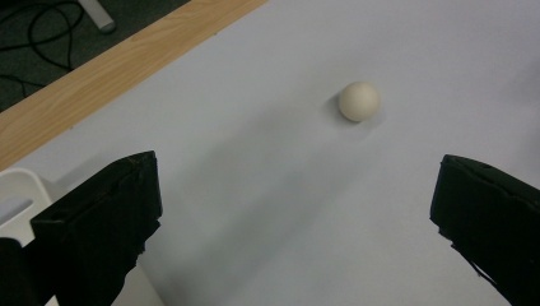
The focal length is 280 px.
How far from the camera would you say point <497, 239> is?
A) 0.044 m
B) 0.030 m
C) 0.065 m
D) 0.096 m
C
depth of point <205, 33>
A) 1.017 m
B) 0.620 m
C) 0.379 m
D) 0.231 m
C
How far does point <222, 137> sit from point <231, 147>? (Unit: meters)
0.016 m
